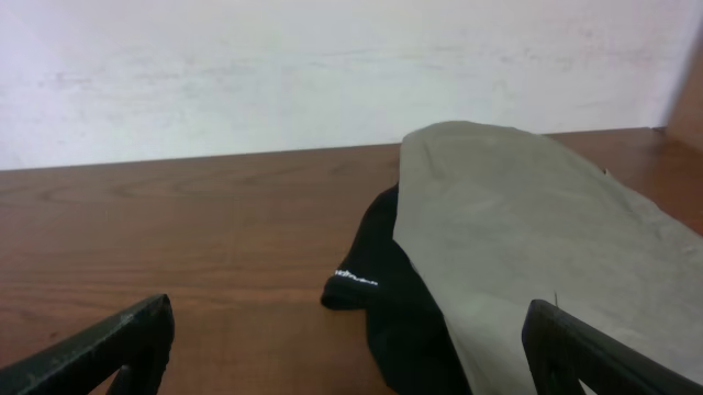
Looking at the spot at (678, 362) and the spot at (200, 94), what sits nearer the lens is the spot at (678, 362).
The Euclidean distance from the spot at (678, 362) to the spot at (220, 45) measures 60.1 cm.
The segment joining the spot at (337, 320) and the spot at (200, 94) has a length of 44.1 cm.
As far as I can tell, the spot at (96, 300) is 33.7 cm from the camera.
The spot at (337, 320) lies at roughly 30.1 cm from the camera.
The range from the camera to the spot at (381, 124) is 60.3 cm.
In the depth comparison of the spot at (220, 45) and the spot at (580, 325), the closer one is the spot at (580, 325).
